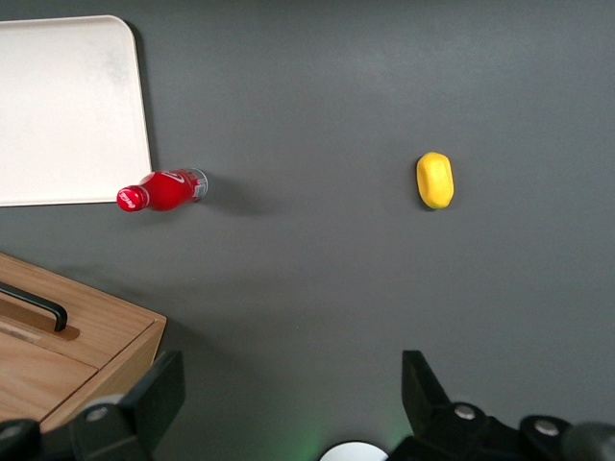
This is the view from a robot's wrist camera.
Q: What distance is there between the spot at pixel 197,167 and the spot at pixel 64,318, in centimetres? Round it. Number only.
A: 28
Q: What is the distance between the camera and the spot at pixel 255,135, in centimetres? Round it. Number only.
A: 56
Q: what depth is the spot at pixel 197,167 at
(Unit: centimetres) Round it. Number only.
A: 57
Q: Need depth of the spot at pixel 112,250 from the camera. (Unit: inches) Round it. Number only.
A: 24
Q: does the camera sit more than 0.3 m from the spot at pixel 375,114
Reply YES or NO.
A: YES
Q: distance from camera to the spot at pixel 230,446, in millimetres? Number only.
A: 665
